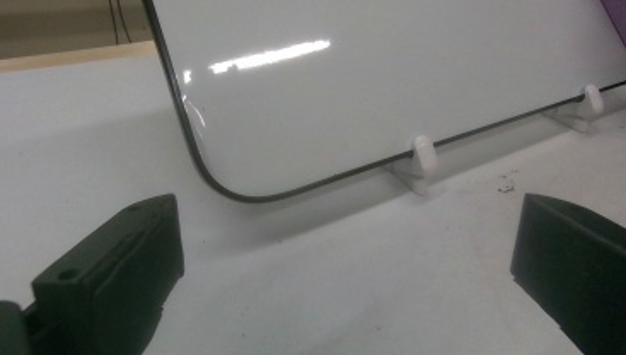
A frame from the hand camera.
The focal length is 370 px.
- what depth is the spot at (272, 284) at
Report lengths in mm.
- 174 millimeters
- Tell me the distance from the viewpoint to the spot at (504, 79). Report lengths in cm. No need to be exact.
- 25 centimeters
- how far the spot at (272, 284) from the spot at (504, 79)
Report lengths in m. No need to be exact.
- 0.20 meters
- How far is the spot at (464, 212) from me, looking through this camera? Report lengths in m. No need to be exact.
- 0.22 meters
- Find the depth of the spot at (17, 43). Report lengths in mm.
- 1018 millimeters
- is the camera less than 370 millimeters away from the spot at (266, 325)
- yep
